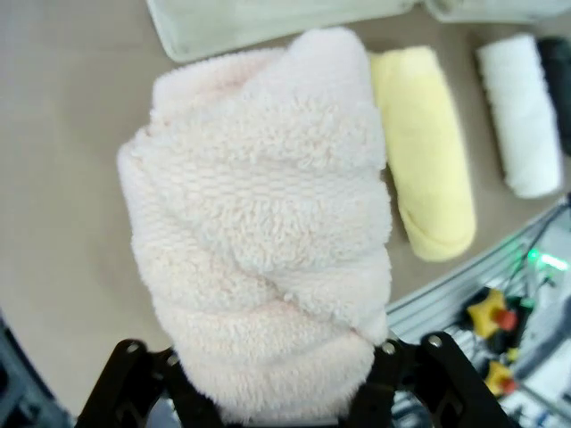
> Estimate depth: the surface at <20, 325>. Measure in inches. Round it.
10
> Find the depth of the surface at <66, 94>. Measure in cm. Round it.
26
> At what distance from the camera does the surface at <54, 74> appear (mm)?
250
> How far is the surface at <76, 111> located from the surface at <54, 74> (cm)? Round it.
5
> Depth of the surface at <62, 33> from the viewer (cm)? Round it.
24
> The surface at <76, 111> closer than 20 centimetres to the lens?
no
